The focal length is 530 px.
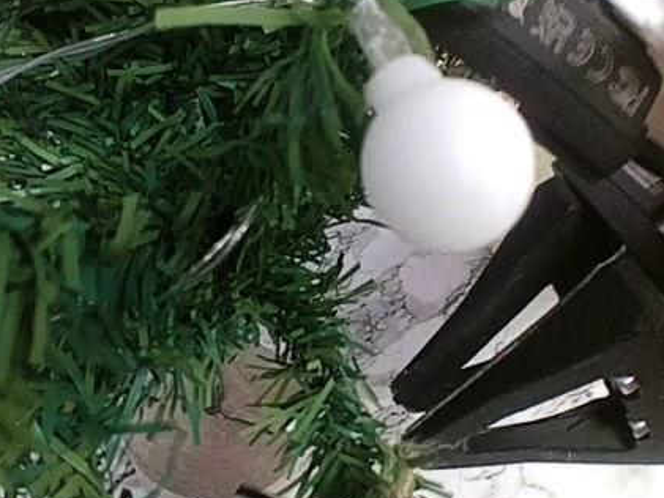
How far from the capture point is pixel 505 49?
7.4cm

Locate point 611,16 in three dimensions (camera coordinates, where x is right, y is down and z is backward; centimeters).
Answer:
(4.5, -3.7, -7.1)

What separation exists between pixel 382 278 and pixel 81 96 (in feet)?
1.010

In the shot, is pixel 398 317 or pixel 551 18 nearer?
pixel 551 18

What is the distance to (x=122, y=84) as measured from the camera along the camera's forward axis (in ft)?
0.350

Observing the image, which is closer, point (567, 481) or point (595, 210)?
point (595, 210)

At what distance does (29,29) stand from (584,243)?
5.53 inches

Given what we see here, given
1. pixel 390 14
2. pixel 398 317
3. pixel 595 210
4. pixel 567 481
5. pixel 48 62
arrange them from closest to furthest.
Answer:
pixel 390 14, pixel 48 62, pixel 595 210, pixel 567 481, pixel 398 317

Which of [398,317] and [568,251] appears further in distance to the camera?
[398,317]

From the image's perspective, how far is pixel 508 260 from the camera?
139 mm

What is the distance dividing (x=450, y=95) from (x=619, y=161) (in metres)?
0.050

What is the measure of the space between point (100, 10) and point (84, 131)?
0.031 meters

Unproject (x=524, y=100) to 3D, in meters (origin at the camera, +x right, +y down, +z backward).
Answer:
(0.031, -0.024, -0.079)

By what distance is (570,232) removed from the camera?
0.409 ft

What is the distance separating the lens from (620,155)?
0.083 metres

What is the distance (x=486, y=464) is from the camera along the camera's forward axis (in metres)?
0.138

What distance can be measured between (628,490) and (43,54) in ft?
1.231

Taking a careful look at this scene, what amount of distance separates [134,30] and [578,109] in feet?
0.265

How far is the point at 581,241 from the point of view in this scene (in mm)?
125

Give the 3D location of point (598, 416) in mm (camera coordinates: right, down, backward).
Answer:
(74, 46, -130)

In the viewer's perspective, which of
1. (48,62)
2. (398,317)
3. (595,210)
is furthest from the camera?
(398,317)

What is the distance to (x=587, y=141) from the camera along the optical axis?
8.2 centimetres

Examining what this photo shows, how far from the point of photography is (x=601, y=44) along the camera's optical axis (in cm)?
7.3
